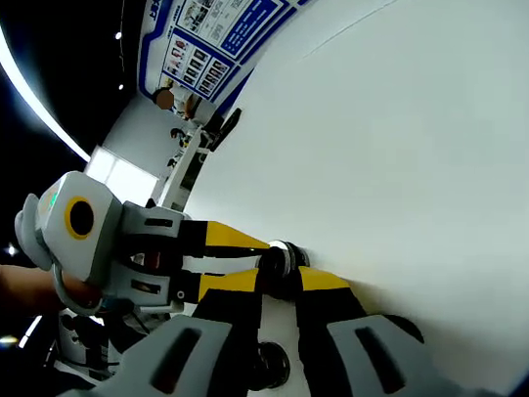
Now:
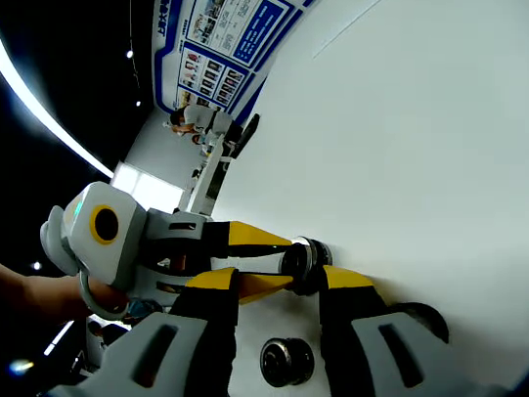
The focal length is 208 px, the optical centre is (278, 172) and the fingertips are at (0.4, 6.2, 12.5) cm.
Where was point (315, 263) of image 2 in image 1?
[293, 268]
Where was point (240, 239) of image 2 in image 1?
[217, 239]
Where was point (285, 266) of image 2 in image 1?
[261, 268]
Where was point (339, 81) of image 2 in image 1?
[329, 86]
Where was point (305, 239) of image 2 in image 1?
[283, 243]
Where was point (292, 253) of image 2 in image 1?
[270, 257]
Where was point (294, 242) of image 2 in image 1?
[272, 245]
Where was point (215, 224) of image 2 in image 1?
[193, 222]
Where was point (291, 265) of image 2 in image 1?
[268, 268]
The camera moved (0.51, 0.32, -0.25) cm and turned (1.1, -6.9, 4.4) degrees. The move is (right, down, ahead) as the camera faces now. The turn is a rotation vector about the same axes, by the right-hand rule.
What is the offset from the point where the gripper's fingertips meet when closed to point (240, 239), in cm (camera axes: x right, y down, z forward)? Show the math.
Same point in image 1: (217, 239)
Lens distortion: small
Without the rotation = (217, 239) rotated by (-1.1, 6.9, -4.4) degrees = (248, 245)
Shift in x = 248 - 240 = 8 px, too small to triangulate
Estimated depth ≈ 14.3 cm
Right of the camera ≈ -2.8 cm
Down from the camera ≈ 4.8 cm
From the fingertips = (right, down, depth) - fingertips = (-2.8, 4.8, 14.3) - (0.4, 6.2, 12.5) = (-3.2, -1.4, 1.8) cm
If I closed now, would that point be between the fingertips? no
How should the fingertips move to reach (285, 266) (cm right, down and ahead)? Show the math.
Same point in image 1: (261, 268)
Lens distortion: small
Without the rotation = (261, 268) rotated by (-1.1, 6.9, -4.4) degrees = (294, 273)
Shift in x = 294 - 285 = 9 px, too small to triangulate
Estimated depth ≈ 14.3 cm
Right of the camera ≈ 0.5 cm
Down from the camera ≈ 7.0 cm
From the fingertips = (right, down, depth) - fingertips = (0.5, 7.0, 14.3) - (0.4, 6.2, 12.5) = (0.1, 0.8, 1.8) cm
If I closed now, would that point be between the fingertips? no
